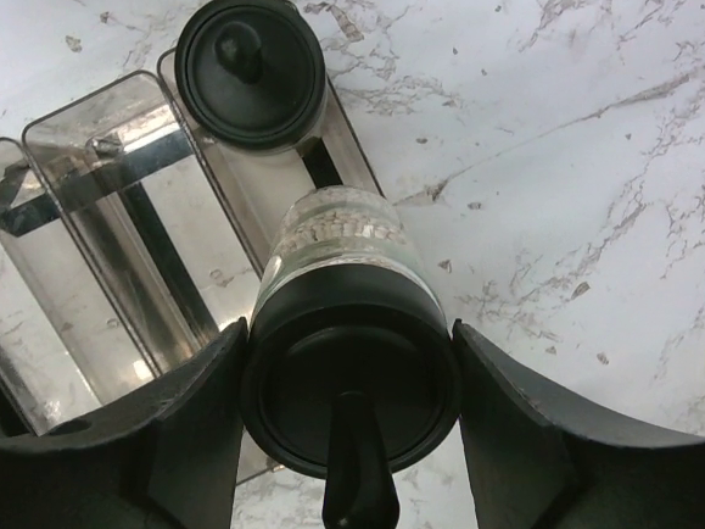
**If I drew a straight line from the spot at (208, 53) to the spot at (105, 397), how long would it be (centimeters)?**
25.3

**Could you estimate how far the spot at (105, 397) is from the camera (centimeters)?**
33.1

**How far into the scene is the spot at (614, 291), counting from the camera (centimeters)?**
33.7

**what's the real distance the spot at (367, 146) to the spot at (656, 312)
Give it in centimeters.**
24.3

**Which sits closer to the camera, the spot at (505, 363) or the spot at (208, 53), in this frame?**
spot at (505, 363)

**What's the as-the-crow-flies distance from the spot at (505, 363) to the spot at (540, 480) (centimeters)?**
3.4

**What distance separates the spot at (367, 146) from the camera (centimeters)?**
31.2

